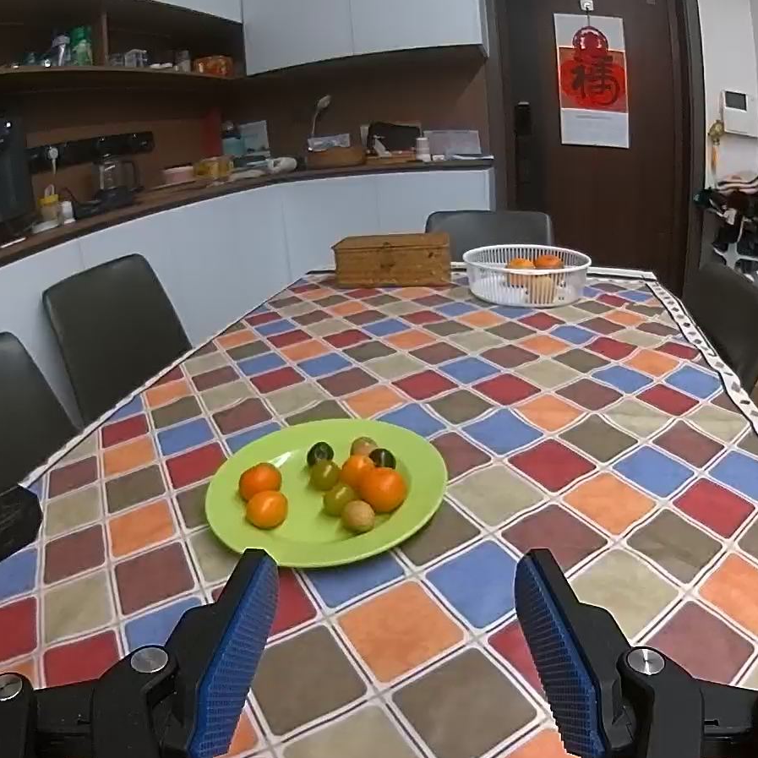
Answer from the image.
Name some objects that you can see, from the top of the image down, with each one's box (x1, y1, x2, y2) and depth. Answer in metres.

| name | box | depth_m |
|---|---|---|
| gray chair | [425, 210, 554, 261] | 1.392 |
| brown wicker box | [334, 233, 451, 287] | 1.090 |
| white plastic basket | [463, 244, 592, 308] | 0.955 |
| gray chair | [43, 254, 191, 423] | 1.144 |
| green plate | [205, 419, 447, 569] | 0.423 |
| green fruit | [309, 460, 340, 491] | 0.472 |
| orange fruit | [238, 462, 281, 501] | 0.453 |
| orange fruit | [359, 467, 406, 514] | 0.433 |
| green fruit | [323, 483, 357, 517] | 0.434 |
| orange fruit | [245, 489, 288, 530] | 0.425 |
| green fruit | [341, 499, 375, 533] | 0.415 |

